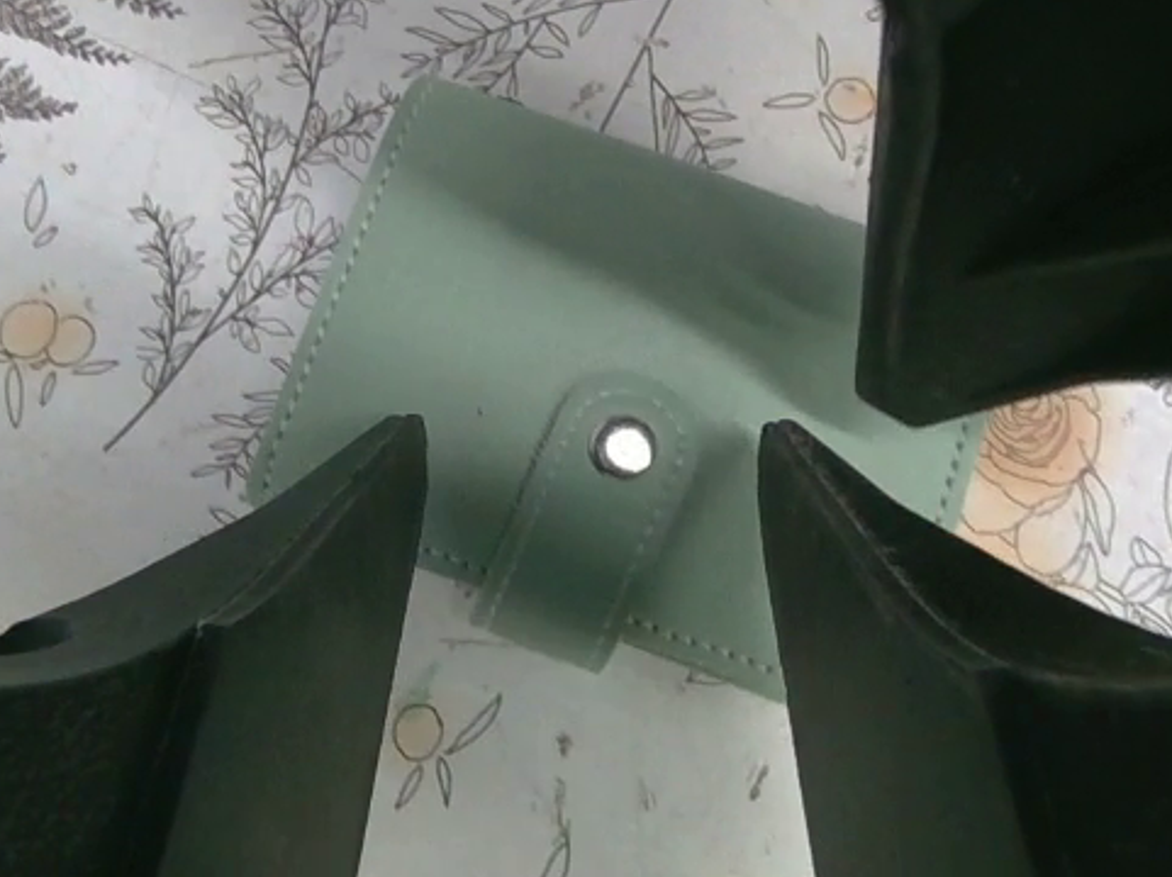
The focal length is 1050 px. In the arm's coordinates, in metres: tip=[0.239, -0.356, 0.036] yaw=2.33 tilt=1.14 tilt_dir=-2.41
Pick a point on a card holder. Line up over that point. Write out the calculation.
Card holder: pixel (544, 283)
Spot straight below the gripper: (591, 448)
Error right in the picture ≈ -0.007 m
Error up in the picture ≈ 0.026 m
Picture right, in the arm's axes = (cos(yaw), sin(yaw)) = (cos(2.33), sin(2.33)) = (-0.688, 0.725)
Picture up, in the arm's axes = (-sin(yaw), cos(yaw)) = (-0.725, -0.688)
Move = error right × picture right + error up × picture up = -0.007 × (-0.688, 0.725) + 0.026 × (-0.725, -0.688) = (-0.014, -0.023) m
New position = tip + move = (0.239, -0.356) + (-0.014, -0.023) = (0.225, -0.379) m
Length of the move = √((-0.014)² + (-0.023)²) = 0.027 m
Lined up to begin with (within 0.02 m)? 0.027 ≥ 0.02, so no
